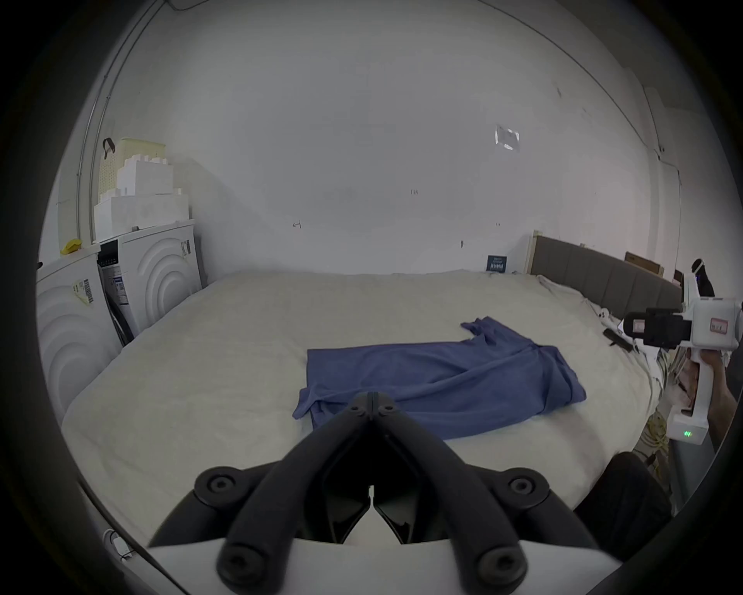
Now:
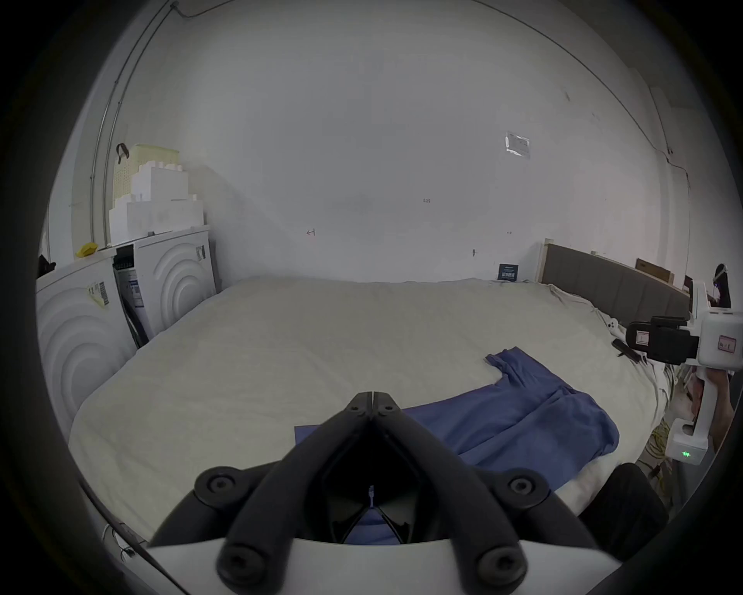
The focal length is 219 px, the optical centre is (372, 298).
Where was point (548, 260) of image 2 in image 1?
[536, 252]
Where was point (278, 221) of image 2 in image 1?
[264, 214]
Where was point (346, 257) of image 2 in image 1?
[333, 249]
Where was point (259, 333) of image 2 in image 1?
[244, 327]
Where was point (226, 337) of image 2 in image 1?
[212, 332]
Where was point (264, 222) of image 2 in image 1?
[250, 215]
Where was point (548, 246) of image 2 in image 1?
[537, 238]
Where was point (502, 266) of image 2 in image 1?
[490, 258]
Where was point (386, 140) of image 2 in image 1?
[373, 131]
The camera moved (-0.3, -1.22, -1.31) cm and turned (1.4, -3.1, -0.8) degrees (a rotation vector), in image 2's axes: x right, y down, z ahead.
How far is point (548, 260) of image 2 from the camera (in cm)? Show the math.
In image 1: (536, 252)
Lens distortion: too large to triangulate
Depth by eye ~ 119.6 cm
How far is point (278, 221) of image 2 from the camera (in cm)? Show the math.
In image 1: (264, 214)
Lens distortion: too large to triangulate
Depth by eye ~ 111.4 cm
